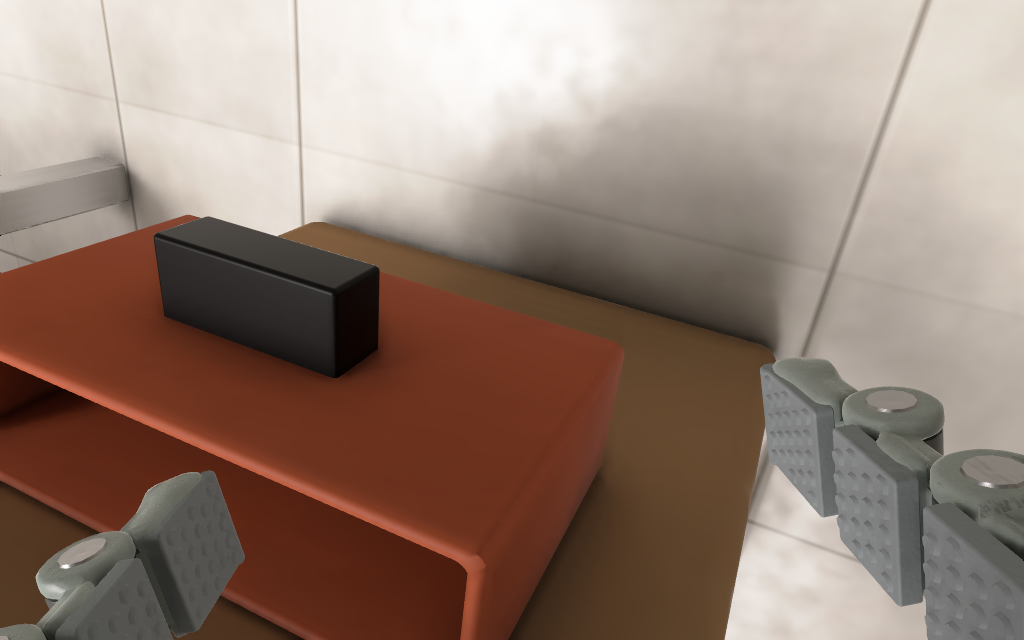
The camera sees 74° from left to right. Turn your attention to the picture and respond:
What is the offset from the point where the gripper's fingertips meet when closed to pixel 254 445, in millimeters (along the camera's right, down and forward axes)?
(-108, 24, 151)

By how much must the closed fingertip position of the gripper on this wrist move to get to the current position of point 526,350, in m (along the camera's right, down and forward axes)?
(0.012, -0.013, 0.251)

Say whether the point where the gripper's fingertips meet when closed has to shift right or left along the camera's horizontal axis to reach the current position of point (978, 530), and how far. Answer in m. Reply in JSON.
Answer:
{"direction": "right", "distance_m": 0.060}

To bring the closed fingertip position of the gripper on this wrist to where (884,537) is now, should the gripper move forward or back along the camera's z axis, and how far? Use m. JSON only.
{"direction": "back", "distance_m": 0.046}

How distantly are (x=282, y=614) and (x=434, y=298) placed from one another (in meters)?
0.203

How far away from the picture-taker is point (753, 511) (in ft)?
2.468

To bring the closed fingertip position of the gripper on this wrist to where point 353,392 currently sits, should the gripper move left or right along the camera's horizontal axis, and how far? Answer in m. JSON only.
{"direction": "left", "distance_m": 0.075}

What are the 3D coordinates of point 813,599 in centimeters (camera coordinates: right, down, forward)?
(33.7, 31.3, 76.4)

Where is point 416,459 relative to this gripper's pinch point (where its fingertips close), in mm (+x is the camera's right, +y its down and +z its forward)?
(-38, 31, 155)

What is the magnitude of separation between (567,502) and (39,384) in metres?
0.357

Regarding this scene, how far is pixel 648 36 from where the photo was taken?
610 mm

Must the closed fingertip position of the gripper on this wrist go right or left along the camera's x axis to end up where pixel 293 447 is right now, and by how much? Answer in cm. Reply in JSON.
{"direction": "left", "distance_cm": 9.2}

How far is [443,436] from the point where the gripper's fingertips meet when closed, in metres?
0.175

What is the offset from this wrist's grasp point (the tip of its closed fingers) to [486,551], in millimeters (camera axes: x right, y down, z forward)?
(-6, 58, 115)

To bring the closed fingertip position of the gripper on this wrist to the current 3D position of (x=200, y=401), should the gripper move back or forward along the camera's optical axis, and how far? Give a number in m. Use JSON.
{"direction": "forward", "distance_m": 0.175}

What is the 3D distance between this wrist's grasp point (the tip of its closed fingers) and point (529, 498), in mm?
155

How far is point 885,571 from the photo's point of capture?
103 mm

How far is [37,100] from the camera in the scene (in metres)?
0.972

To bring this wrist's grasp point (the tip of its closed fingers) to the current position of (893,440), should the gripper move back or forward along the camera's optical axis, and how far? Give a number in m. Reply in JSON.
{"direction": "back", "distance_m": 0.042}

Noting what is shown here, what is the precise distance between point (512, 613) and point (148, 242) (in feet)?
1.154
